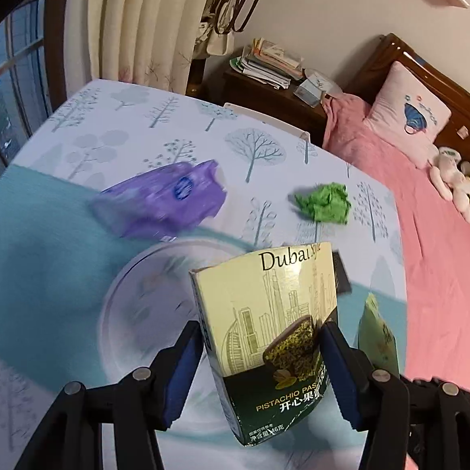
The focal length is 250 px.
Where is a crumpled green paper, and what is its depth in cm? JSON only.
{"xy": [326, 203], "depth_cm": 31.4}
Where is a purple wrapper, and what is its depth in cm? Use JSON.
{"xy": [163, 197], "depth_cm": 20.5}
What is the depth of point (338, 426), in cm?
25.0
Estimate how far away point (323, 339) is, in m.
0.109
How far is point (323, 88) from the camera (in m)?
0.837
